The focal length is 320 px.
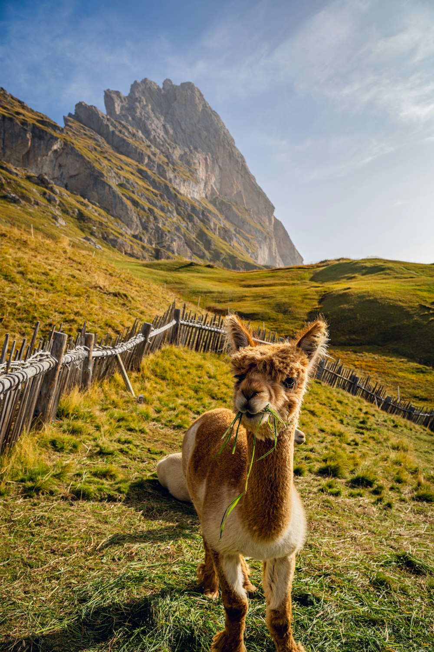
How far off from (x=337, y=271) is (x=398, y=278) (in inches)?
542

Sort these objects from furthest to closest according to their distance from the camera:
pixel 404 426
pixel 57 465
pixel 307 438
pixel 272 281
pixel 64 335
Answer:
pixel 272 281
pixel 404 426
pixel 307 438
pixel 64 335
pixel 57 465

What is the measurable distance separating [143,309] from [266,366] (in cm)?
1468

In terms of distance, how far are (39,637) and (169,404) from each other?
19.9 ft

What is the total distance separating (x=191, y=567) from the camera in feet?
11.3

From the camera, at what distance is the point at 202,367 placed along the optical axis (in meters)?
12.1

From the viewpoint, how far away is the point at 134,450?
592 centimetres

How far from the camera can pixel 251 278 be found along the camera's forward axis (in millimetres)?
75438

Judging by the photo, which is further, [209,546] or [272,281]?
[272,281]

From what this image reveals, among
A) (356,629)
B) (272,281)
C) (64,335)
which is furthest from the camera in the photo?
(272,281)

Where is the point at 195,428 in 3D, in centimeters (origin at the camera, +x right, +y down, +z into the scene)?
(-26, 124, 391)

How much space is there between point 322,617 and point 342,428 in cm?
872

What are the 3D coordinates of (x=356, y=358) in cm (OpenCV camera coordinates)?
(1461, 343, 3378)

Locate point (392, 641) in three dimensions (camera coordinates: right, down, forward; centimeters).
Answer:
(154, 276, 283)

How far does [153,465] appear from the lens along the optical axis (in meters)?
5.61

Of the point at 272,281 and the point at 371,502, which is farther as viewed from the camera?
the point at 272,281

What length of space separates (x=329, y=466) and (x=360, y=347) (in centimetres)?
3352

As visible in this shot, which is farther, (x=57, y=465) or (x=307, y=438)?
(x=307, y=438)

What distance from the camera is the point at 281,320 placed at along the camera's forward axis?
41.2 m

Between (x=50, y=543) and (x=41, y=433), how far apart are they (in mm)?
2309

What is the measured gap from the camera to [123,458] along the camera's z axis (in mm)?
5570

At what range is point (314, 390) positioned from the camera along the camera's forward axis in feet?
49.7

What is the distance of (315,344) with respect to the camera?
2.64 m
